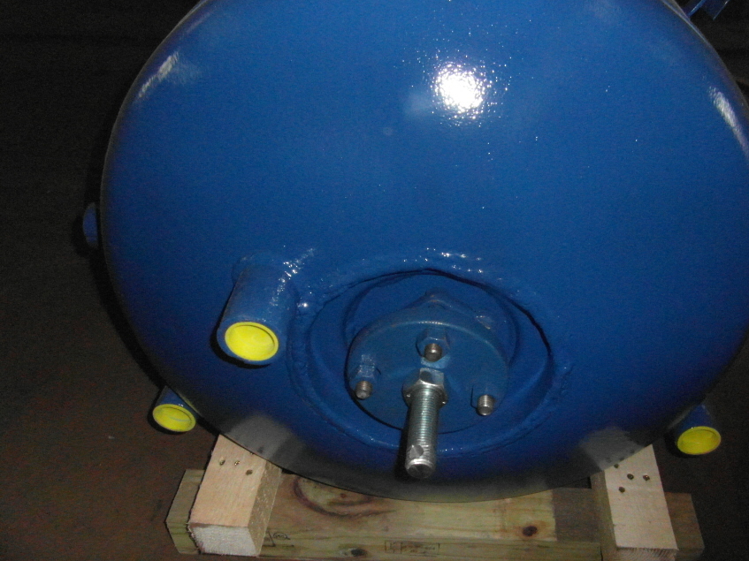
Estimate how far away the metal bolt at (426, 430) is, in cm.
64.3
